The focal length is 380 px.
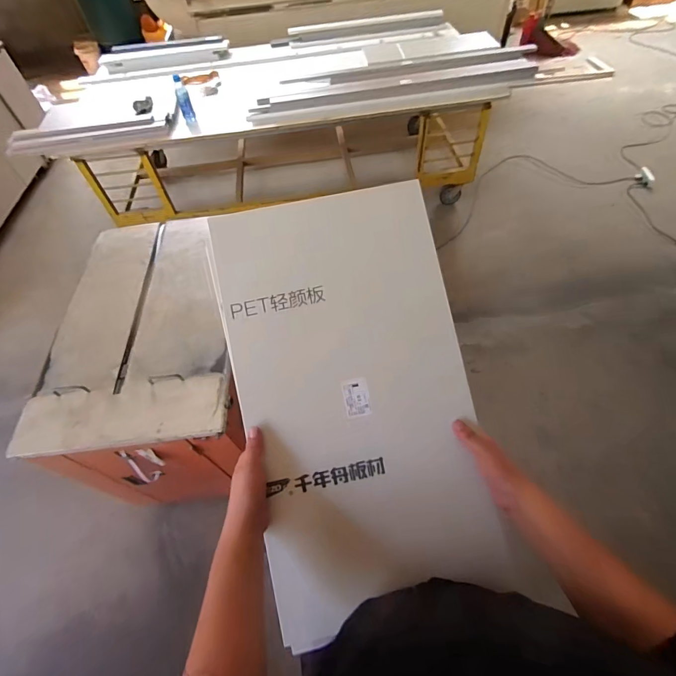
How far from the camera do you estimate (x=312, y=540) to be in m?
0.552

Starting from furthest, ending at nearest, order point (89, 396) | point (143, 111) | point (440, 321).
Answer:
point (143, 111), point (89, 396), point (440, 321)

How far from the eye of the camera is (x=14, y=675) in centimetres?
122.7

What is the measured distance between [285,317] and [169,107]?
1852 mm

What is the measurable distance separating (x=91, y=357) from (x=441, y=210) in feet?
6.518

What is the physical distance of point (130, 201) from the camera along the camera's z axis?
2.276 meters

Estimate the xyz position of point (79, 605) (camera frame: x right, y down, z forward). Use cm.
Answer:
(-92.7, 96.1, 134.6)

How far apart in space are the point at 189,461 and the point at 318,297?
1.136 meters

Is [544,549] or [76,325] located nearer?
[544,549]

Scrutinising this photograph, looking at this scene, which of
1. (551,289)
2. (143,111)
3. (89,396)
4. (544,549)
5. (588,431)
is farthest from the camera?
(551,289)

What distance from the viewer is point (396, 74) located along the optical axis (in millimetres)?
2009

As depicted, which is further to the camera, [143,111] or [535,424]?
[143,111]

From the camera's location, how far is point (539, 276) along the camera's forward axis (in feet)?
6.935

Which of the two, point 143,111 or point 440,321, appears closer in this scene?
point 440,321

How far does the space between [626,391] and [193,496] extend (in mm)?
1906

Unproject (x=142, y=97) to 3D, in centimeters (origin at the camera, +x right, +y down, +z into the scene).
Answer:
(-101.9, -125.8, 195.9)

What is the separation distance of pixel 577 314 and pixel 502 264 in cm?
49.3

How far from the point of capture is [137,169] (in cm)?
233.0

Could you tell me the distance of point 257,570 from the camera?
472mm

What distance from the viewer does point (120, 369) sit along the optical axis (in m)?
1.047

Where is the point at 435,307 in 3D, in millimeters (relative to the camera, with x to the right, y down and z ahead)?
(154, -49, 595)

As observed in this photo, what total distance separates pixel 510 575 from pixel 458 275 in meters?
2.056

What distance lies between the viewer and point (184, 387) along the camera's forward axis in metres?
1.006
